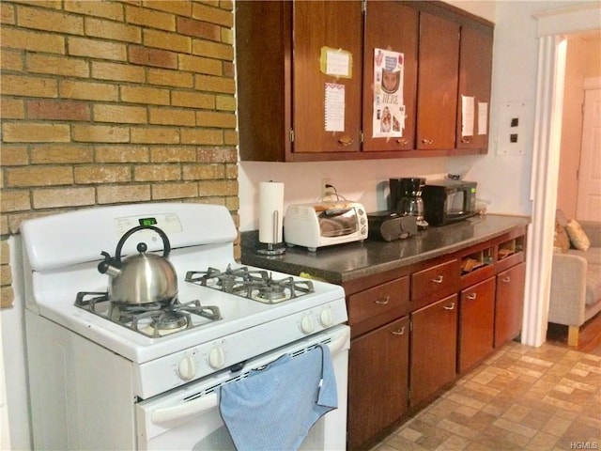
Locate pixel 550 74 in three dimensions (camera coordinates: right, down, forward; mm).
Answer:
(1595, -961, 3408)

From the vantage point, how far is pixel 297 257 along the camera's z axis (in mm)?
2338

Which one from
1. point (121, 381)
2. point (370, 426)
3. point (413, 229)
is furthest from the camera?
point (413, 229)

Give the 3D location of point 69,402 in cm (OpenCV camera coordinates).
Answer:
(-68, 52, 158)

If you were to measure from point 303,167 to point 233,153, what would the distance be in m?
0.53

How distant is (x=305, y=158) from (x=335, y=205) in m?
0.31

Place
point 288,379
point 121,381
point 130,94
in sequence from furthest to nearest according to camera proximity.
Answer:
point 130,94 > point 288,379 > point 121,381

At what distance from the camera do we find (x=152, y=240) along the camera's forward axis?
75.5 inches

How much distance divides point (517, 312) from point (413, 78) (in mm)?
1759

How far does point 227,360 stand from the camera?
4.85 ft

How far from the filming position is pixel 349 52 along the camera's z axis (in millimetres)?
2490

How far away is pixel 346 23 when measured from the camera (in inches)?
96.7

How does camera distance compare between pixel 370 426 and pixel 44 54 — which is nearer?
pixel 44 54

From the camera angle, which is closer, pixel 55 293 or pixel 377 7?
pixel 55 293

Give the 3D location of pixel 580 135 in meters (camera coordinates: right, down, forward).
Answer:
(2.96, -0.95, 5.64)

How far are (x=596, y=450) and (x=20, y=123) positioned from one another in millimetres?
2688

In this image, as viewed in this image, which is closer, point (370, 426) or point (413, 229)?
point (370, 426)

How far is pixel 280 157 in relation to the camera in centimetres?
229

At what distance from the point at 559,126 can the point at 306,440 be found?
2.77 meters

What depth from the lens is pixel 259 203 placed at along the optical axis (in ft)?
8.00

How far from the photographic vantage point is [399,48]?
2.79 m

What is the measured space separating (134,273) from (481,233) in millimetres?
2104

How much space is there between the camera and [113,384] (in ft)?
4.46
